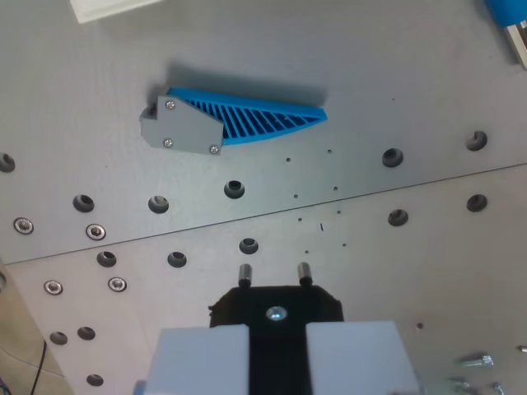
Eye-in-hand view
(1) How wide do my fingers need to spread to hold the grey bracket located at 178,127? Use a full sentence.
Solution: To grasp the grey bracket located at 178,127, the gripper must open about 3.8 centimeters.
